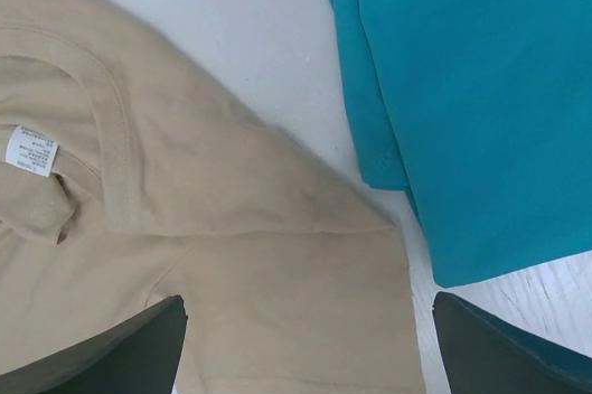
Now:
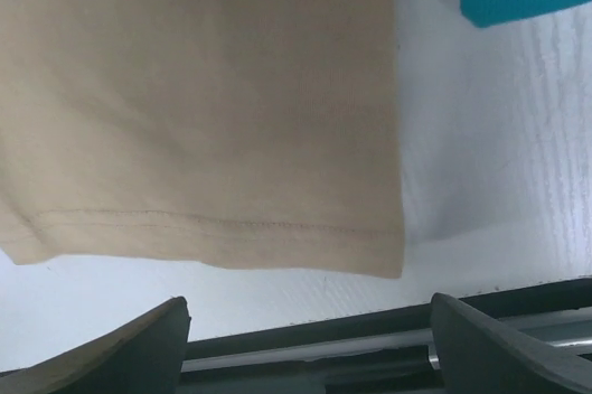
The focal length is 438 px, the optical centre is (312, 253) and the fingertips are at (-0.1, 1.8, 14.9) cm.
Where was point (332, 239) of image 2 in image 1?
out of view
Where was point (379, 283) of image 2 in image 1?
out of view
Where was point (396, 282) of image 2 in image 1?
out of view
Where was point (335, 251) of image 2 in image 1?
out of view
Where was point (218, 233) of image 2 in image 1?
[316, 391]
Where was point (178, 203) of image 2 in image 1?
[294, 372]
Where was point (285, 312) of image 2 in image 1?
out of view
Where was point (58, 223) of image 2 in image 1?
[220, 384]
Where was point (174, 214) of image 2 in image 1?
[291, 379]
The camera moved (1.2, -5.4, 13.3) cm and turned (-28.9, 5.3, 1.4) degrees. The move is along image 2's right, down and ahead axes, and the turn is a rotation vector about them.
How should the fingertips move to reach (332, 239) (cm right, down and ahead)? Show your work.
Same point in image 1: out of view, so can't triangulate
Depth ≈ 16.9 cm
Right of the camera = (x - centre x) * depth / focal length = (332 - 312) * 16.9 / 438 = 0.8 cm
Down from the camera = (y - centre y) * depth / focal length = (239 - 253) * 16.9 / 438 = -0.5 cm
Offset = (right, down, depth) - fingertips = (0.8, -0.5, 16.9) - (-0.1, 1.8, 14.9) = (0.9, -2.3, 2.0) cm
Between the fingers? no
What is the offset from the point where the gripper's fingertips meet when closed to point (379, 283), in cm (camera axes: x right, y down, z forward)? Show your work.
Same point in image 1: out of view, so can't triangulate
Depth ≈ 18.2 cm
Right of the camera = (x - centre x) * depth / focal length = (379 - 312) * 18.2 / 438 = 2.8 cm
Down from the camera = (y - centre y) * depth / focal length = (283 - 253) * 18.2 / 438 = 1.2 cm
Offset = (right, down, depth) - fingertips = (2.8, 1.2, 18.2) - (-0.1, 1.8, 14.9) = (2.9, -0.6, 3.3) cm
Between the fingers? no
